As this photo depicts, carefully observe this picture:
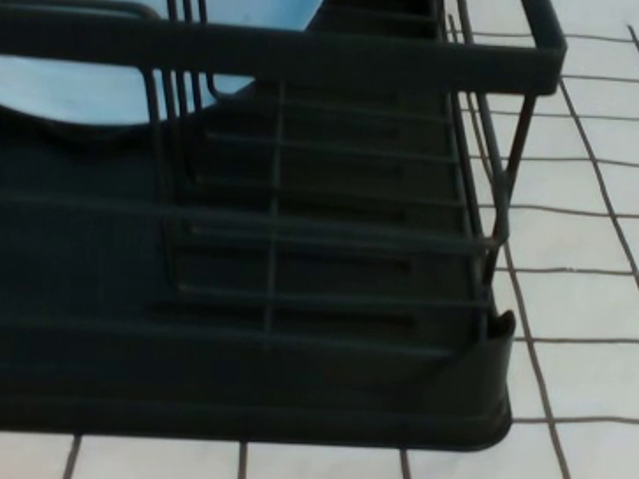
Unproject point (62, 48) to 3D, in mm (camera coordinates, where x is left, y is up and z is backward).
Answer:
(62, 46, -265)

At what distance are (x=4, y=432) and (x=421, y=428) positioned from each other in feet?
0.44

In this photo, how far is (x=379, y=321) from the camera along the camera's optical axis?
0.38 meters

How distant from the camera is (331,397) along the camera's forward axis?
34.8cm

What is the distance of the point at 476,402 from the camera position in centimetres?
35.1

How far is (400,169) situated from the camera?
0.46m

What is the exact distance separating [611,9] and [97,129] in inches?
11.99

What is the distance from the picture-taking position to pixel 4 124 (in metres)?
0.46

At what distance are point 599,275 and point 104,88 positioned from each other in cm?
21.0

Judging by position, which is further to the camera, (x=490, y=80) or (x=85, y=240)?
(x=85, y=240)

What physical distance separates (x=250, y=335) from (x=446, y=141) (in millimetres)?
176

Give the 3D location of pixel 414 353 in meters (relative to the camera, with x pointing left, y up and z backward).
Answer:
(-0.031, -0.037, -0.346)

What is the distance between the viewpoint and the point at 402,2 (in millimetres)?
570

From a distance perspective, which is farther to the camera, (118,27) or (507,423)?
(507,423)

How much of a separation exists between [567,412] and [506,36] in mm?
286

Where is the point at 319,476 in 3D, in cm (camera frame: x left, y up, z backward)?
(0.0, -7.6, -33.8)

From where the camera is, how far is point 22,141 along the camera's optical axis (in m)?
0.45

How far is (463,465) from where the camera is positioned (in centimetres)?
34.7

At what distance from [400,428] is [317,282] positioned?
7.0cm

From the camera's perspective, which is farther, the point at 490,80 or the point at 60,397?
the point at 60,397

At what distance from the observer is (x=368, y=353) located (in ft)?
1.14
